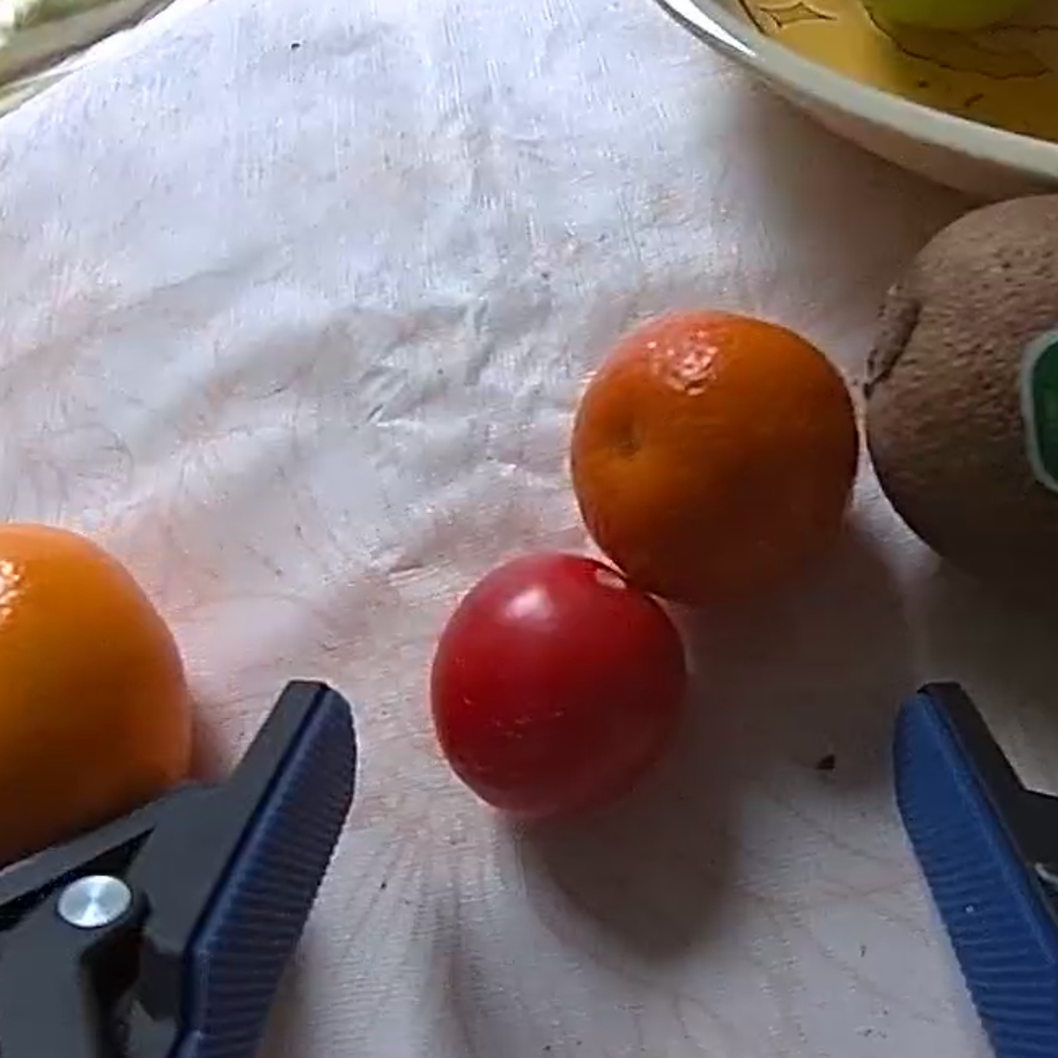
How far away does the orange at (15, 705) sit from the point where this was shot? 111 millimetres.
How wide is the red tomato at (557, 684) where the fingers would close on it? 30 millimetres.
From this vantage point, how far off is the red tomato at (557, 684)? 112 millimetres.
